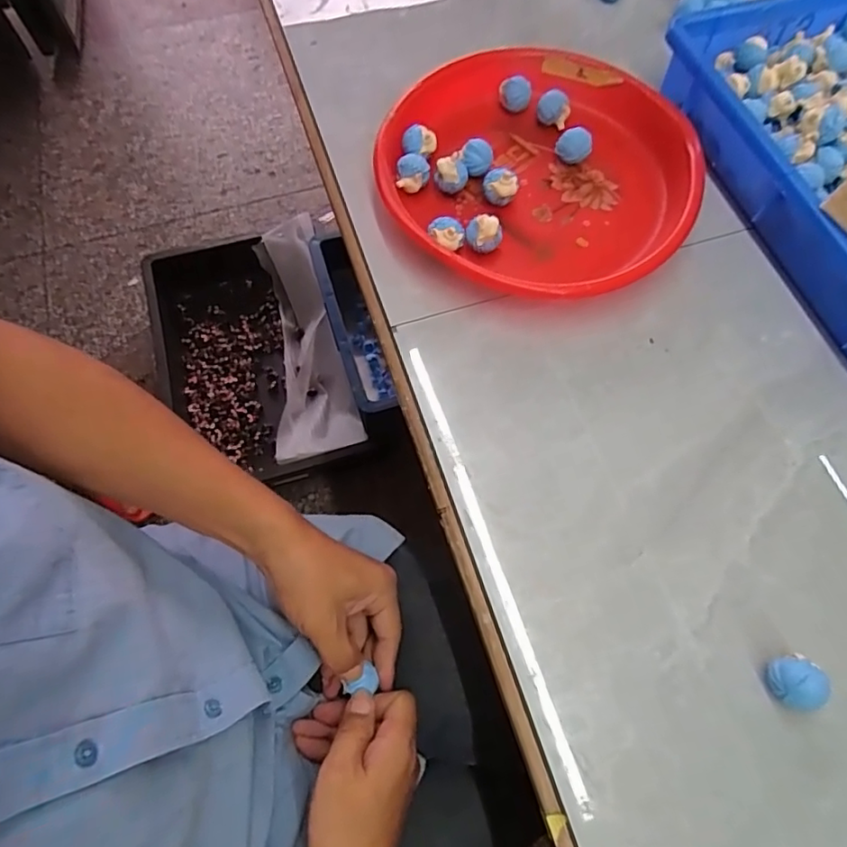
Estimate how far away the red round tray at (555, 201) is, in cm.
45.8
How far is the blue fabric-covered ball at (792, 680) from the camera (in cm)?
30.9
